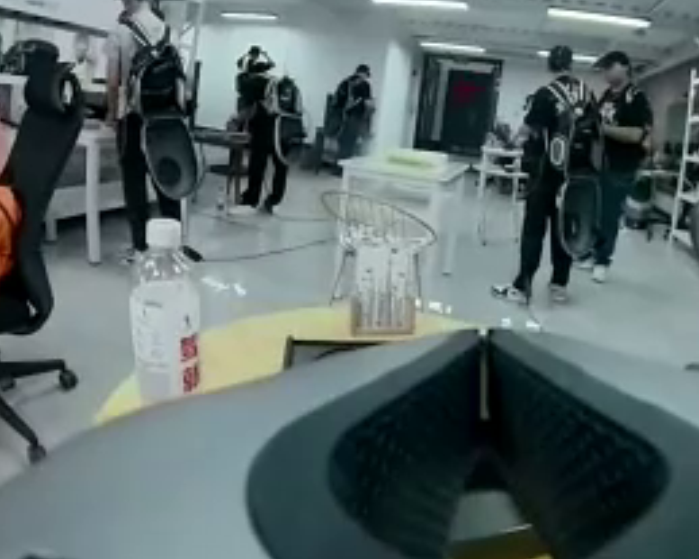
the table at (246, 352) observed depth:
0.61 m.
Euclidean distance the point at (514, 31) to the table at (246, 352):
4.64 m.
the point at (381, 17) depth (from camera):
4.16 m.
